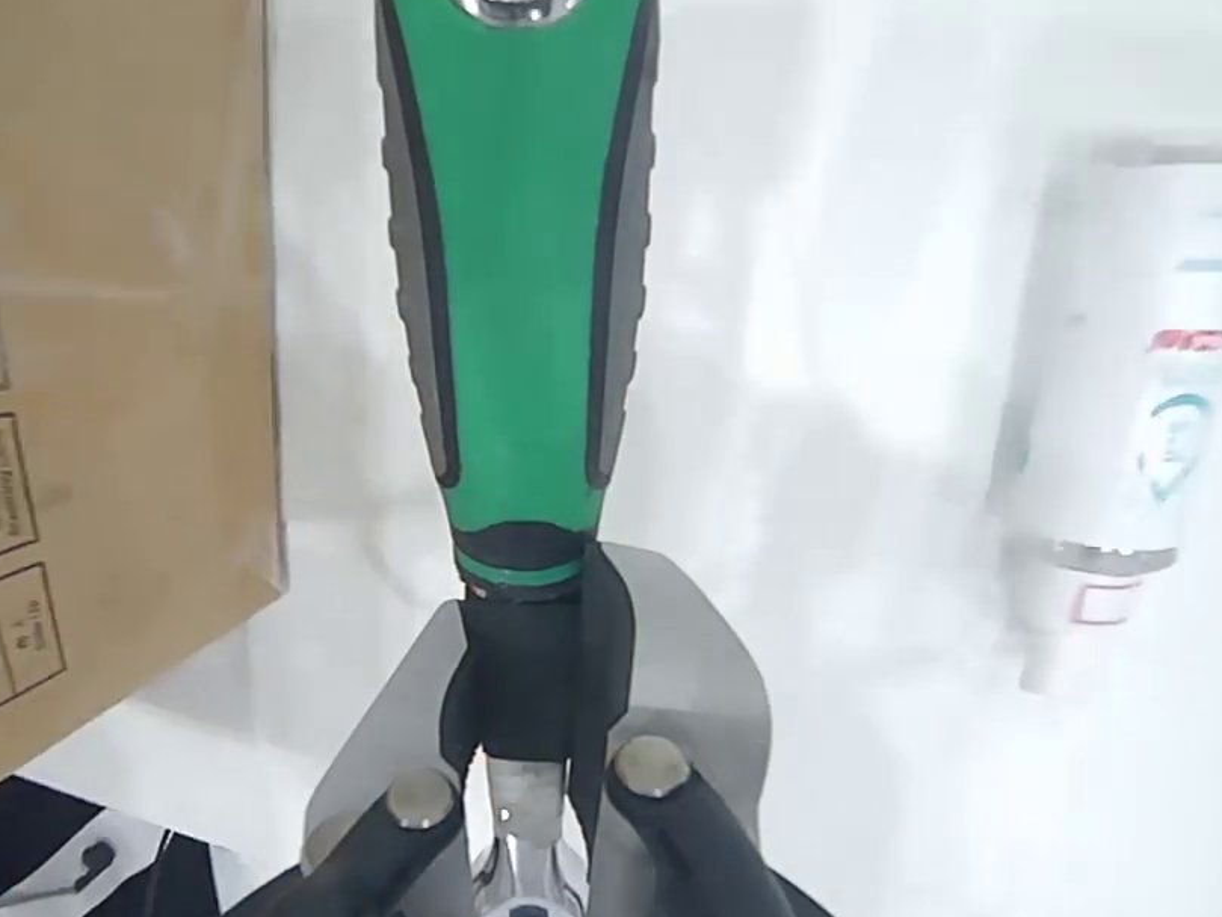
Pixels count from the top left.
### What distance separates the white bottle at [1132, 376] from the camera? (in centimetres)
approx. 16.6 centimetres

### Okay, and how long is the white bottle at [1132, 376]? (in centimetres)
approx. 15.3 centimetres

